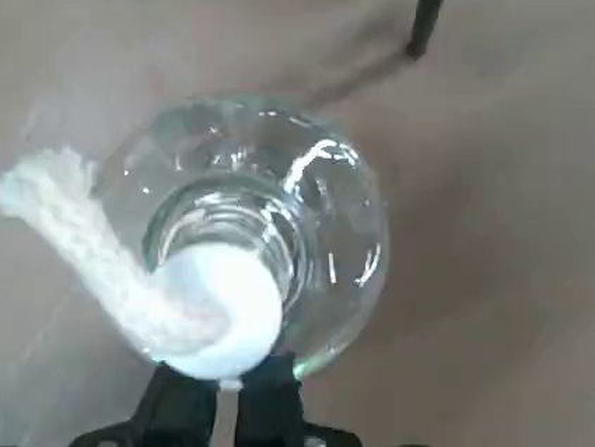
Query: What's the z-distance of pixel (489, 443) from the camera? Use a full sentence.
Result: From where the picture was taken, pixel (489, 443) is about 198 millimeters away.
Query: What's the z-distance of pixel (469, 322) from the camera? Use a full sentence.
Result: From where the picture was taken, pixel (469, 322) is about 191 millimeters away.
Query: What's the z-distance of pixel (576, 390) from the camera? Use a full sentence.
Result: From where the picture was taken, pixel (576, 390) is about 196 millimeters away.
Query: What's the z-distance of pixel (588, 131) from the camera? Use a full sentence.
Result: From where the picture was taken, pixel (588, 131) is about 181 millimeters away.
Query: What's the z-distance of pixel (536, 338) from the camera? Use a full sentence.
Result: From where the picture was taken, pixel (536, 338) is about 192 millimeters away.
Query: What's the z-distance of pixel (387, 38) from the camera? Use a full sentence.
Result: From where the picture was taken, pixel (387, 38) is about 174 millimeters away.
